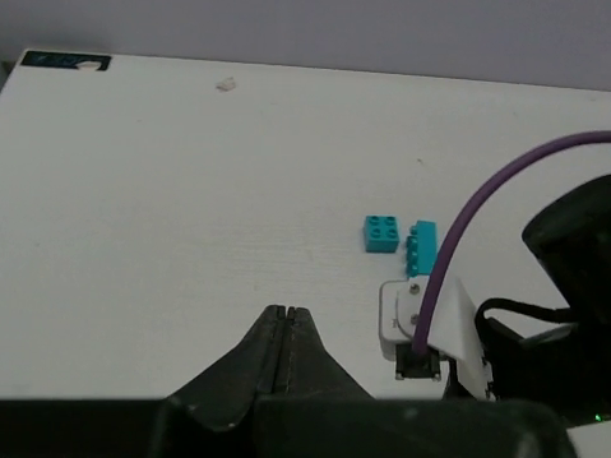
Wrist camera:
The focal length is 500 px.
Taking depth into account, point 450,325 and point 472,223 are 30.8 centimetres apart.
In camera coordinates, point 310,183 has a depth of 55.9 centimetres.
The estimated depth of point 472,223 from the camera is 54.0 centimetres.
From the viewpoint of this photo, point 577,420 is 25.9 centimetres away.
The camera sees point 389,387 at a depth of 41.8 centimetres.
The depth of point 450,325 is 25.6 centimetres.
